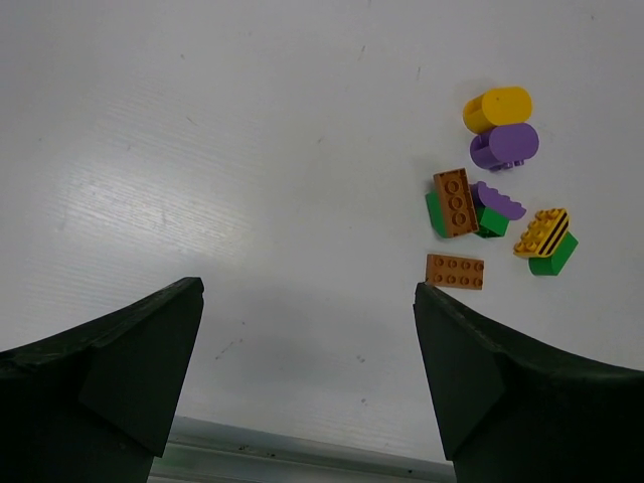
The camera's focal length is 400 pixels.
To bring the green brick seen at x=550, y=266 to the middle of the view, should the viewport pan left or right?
right
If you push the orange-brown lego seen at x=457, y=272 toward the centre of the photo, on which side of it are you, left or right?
right
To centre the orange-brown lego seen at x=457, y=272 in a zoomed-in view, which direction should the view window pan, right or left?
right
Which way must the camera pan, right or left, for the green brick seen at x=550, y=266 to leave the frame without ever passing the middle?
left
